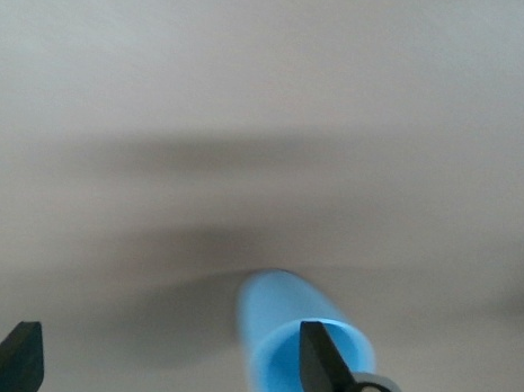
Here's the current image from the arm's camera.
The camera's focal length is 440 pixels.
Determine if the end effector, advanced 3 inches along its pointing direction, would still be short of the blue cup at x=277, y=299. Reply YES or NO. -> YES
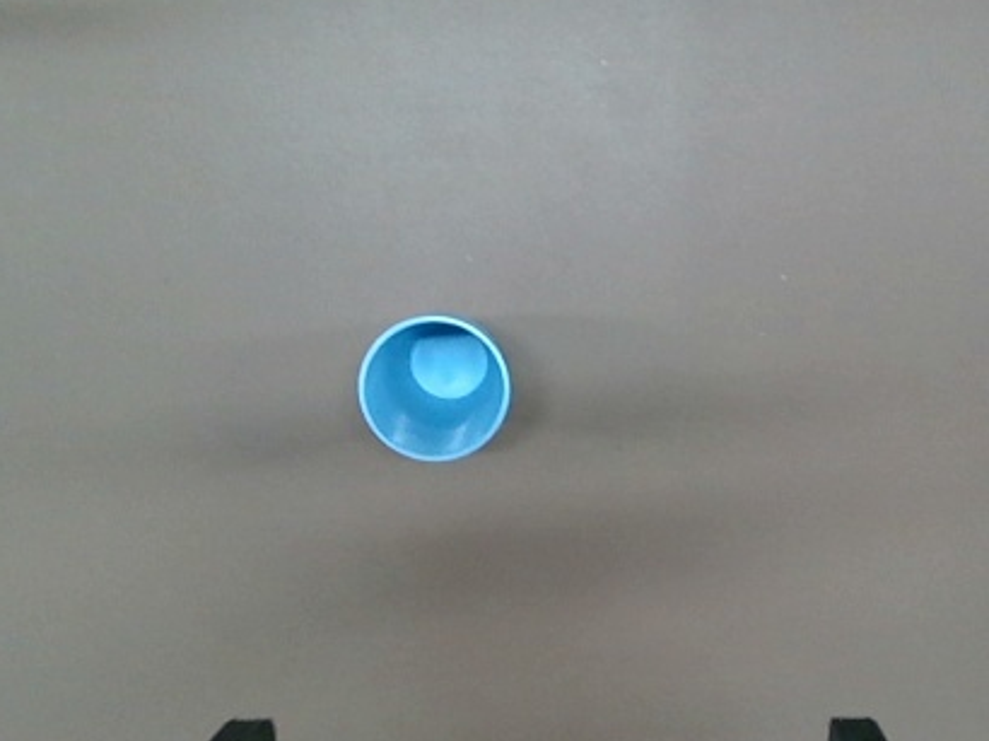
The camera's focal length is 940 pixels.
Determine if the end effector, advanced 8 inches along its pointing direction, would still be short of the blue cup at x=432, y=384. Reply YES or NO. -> YES
